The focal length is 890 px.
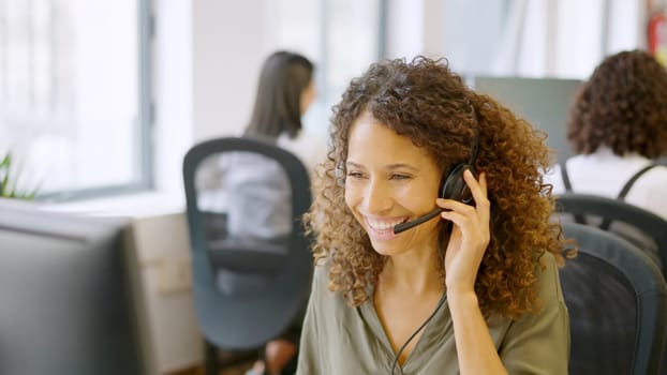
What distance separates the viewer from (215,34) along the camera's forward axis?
3355 millimetres

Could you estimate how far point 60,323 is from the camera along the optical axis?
30.2 inches

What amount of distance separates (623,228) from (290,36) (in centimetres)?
262

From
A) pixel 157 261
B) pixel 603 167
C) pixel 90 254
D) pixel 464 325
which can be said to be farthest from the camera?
pixel 157 261

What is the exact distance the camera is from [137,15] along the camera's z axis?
3.38 m

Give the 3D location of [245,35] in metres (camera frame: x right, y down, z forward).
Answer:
(-0.34, -0.59, 3.46)

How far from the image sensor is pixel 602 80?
2547mm

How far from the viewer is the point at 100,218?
76 cm

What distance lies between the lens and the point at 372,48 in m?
4.65

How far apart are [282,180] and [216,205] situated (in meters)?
0.25

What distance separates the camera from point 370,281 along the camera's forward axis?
145cm

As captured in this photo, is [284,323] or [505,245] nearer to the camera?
[505,245]

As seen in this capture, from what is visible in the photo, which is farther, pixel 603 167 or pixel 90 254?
pixel 603 167

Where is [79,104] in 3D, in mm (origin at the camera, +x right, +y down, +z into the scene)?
(-917, -301, 3232)

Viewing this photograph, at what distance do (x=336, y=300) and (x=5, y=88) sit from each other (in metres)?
1.96

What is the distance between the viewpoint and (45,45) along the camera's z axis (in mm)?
3088

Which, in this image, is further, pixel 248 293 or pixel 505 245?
pixel 248 293

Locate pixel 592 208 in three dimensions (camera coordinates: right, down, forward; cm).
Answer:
(48, 4, 166)

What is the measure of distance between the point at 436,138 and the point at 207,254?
60.4 inches

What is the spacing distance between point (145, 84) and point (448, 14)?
2158 millimetres

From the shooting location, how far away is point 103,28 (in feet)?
10.8

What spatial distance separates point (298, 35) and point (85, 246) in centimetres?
349

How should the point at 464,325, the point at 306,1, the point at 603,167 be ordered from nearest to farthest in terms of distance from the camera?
the point at 464,325, the point at 603,167, the point at 306,1
